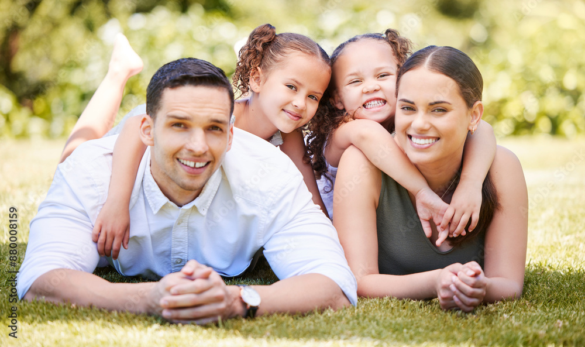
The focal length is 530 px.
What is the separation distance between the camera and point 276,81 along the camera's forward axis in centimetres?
363

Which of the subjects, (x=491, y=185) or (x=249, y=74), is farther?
(x=249, y=74)

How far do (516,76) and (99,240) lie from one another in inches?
332

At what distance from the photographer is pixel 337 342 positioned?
6.57ft

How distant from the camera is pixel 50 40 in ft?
32.3

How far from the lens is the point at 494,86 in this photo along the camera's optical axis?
9.11m

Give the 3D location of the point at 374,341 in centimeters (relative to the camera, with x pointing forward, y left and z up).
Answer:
(203, -31, -64)

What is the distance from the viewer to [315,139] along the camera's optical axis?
377 centimetres

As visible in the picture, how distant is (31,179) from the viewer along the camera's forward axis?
539 centimetres

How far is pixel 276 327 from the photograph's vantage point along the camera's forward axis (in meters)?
2.14

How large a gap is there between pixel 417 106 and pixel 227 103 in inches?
38.1

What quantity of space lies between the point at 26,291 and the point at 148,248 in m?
0.60

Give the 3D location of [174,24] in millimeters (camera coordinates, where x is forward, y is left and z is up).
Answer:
(9070, 2003, 2525)

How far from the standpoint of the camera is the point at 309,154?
3.81 metres

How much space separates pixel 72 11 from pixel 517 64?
8343 millimetres

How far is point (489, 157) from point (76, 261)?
2.14 meters

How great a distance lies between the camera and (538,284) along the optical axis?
115 inches

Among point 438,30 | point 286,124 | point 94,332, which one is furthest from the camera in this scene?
point 438,30

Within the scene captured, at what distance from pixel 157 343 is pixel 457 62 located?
1.96 m

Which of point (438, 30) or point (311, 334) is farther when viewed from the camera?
point (438, 30)

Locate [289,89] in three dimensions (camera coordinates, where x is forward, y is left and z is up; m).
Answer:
(3.59, 0.02, 0.56)

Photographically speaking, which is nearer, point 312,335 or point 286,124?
point 312,335

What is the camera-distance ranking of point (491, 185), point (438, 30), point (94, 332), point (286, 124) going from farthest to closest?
point (438, 30) > point (286, 124) > point (491, 185) > point (94, 332)
